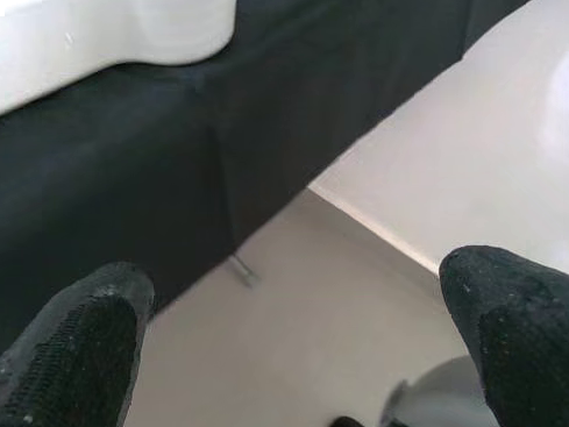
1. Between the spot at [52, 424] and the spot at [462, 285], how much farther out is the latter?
Approx. 3.3 cm.
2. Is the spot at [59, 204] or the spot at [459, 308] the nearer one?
The spot at [459, 308].
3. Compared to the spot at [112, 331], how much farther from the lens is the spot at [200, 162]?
Approx. 19.2 cm.
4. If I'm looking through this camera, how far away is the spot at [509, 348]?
Approx. 7.5 cm.
